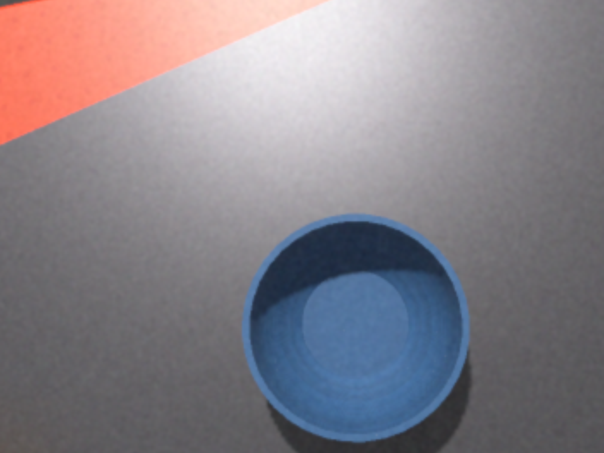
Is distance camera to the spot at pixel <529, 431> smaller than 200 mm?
nope

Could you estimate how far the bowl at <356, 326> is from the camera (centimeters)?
31.2 cm

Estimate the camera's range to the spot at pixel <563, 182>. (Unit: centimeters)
31.5 cm

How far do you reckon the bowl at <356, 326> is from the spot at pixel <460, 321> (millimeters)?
54 mm

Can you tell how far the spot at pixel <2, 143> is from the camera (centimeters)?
33.7 cm

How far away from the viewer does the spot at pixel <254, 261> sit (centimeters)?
32.2 cm

